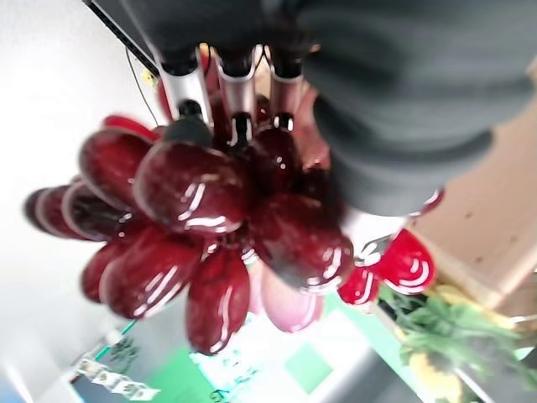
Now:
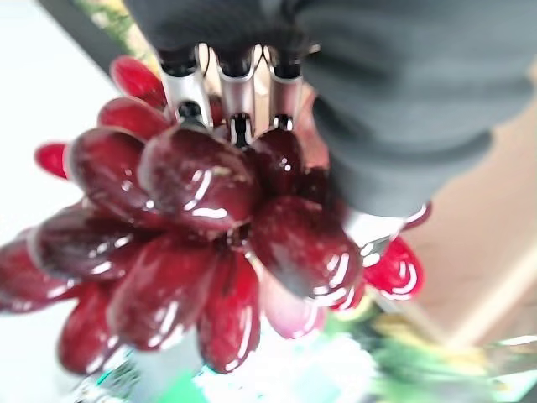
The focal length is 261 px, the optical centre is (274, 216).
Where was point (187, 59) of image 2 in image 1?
on the gripper
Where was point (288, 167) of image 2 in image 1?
moved
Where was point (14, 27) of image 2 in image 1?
out of view
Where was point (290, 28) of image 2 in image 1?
on the gripper
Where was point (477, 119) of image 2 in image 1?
on the gripper
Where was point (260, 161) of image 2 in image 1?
on the gripper
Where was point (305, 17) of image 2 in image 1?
on the gripper
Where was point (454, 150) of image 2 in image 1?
on the gripper
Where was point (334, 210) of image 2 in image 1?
on the gripper
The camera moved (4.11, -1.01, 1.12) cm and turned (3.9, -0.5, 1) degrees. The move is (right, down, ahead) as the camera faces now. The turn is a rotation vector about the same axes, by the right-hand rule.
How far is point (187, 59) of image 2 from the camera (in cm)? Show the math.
Match in image 1: it moves with the camera, so can't triangulate
Depth by eye: about 9.8 cm
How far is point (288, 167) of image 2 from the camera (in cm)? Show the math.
Match in image 1: it moved, so can't triangulate
Depth by eye: about 9.6 cm
